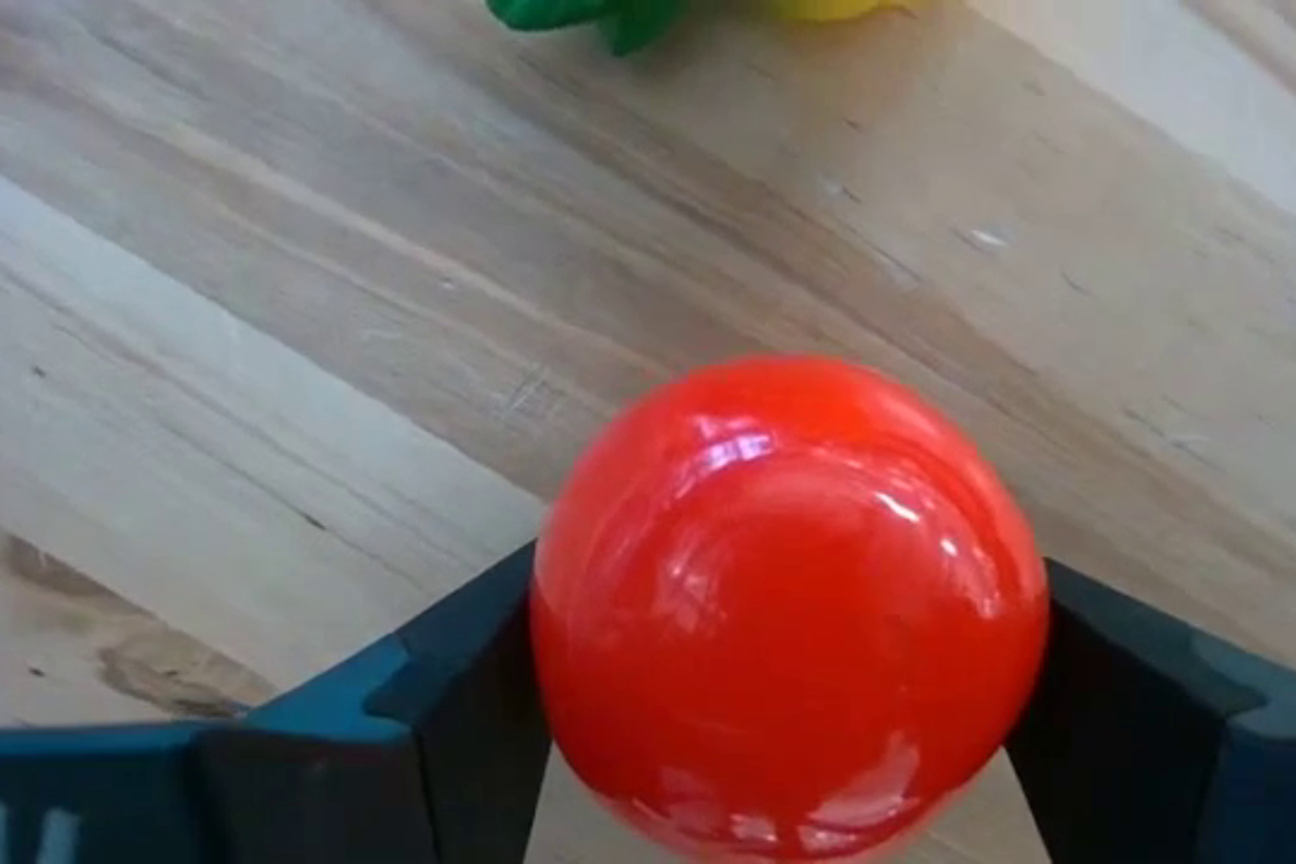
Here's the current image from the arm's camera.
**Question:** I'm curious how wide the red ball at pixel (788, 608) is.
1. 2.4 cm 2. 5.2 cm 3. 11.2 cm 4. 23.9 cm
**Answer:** 2

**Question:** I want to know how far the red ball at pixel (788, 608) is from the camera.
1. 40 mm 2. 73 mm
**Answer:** 2

